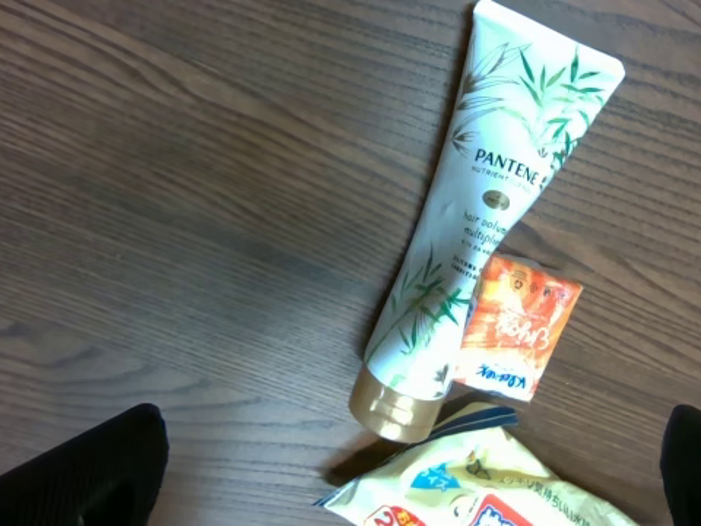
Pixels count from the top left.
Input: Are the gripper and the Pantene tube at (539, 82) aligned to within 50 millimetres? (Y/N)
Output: N.
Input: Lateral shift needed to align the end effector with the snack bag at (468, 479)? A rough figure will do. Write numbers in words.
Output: Right: thirty-eight millimetres.
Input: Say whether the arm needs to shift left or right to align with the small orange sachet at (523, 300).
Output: Right.
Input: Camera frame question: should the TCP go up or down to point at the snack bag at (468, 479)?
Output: Down.
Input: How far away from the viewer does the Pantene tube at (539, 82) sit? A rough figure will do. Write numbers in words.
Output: Two hundred twelve millimetres.
